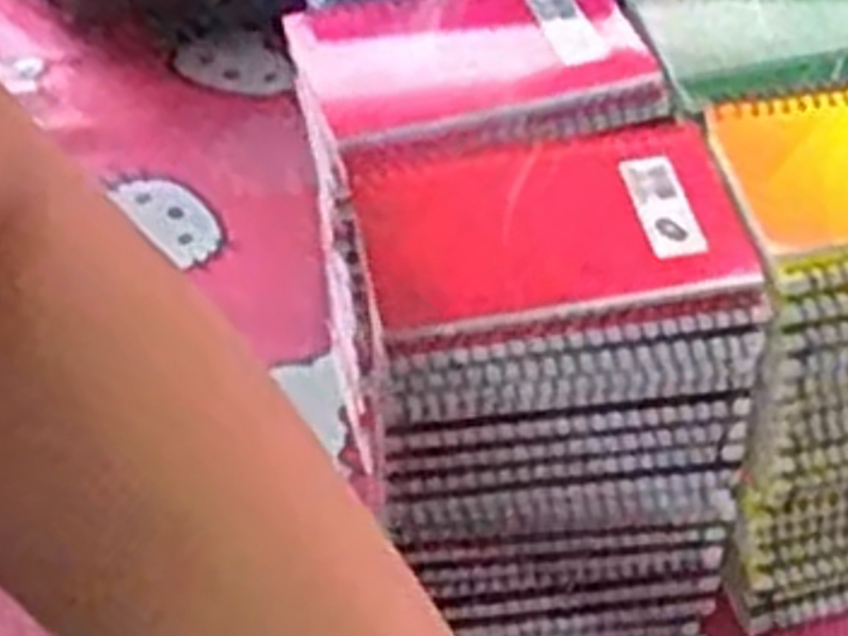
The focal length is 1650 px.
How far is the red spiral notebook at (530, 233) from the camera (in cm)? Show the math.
Endpoints: (358, 259), (738, 209)
Physical span ≈ 13.7 cm
Span in pixels = √((738 - 358)² + (259 - 209)²) = 383 px
Distance from the camera = focal length · physical span / span in pixels = 1650 · 13.7 / 383 = 59.0 cm
